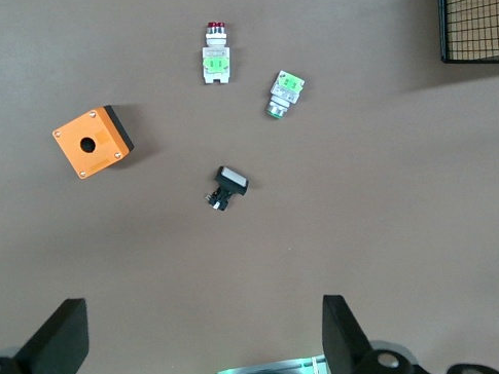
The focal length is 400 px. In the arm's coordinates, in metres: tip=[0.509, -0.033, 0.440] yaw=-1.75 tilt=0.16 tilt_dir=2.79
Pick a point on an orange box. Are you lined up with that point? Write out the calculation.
Orange box: pixel (93, 141)
Where the gripper would land: (233, 124)
Gap right in the picture ~ -0.192 m
Gap up in the picture ~ -0.009 m
Picture right, in the arm's axes = (cos(yaw), sin(yaw)) = (cos(-1.75), sin(-1.75)) = (-0.178, -0.984)
Picture up, in the arm's axes = (-sin(yaw), cos(yaw)) = (0.984, -0.178)
Move = gap right * picture right + gap up * picture up = -0.192 * (-0.178, -0.984) + (-0.009) * (0.984, -0.178) = (0.025, 0.191) m
New position = tip + move = (0.509, -0.033) + (0.025, 0.191) = (0.534, 0.158) m
Distance to move = sqrt(0.025**2 + 0.191**2) = 0.193 m
Lined up (within 0.02 m)? 0.193 >= 0.02, so no
